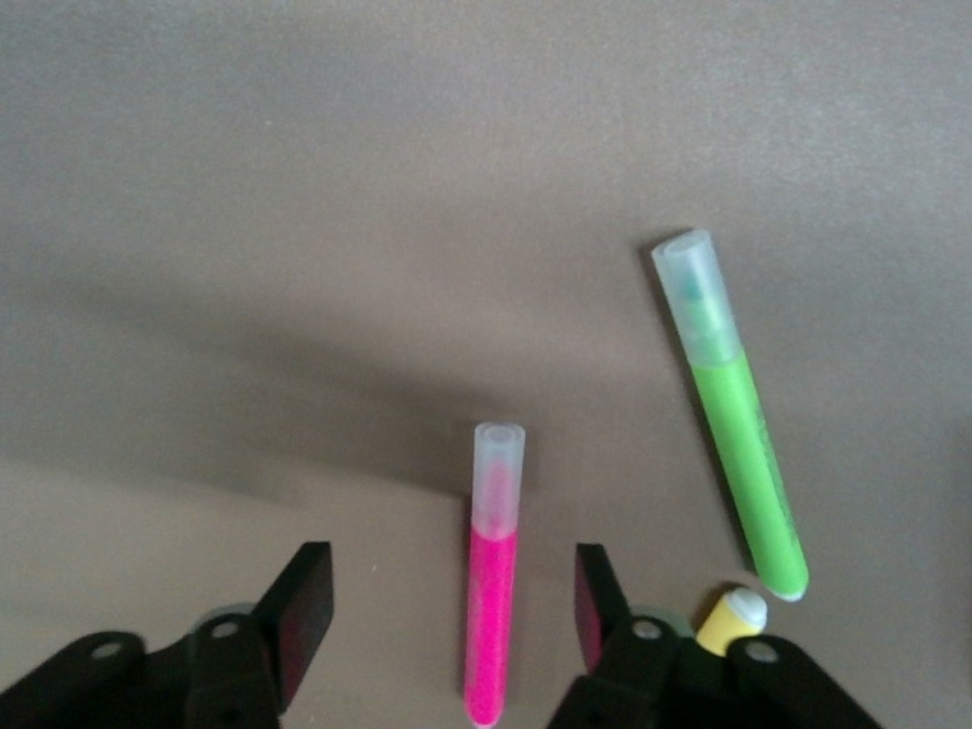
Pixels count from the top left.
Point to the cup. I can't spot any cup.
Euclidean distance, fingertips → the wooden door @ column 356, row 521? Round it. I can't answer that: there isn't a wooden door in the photo.
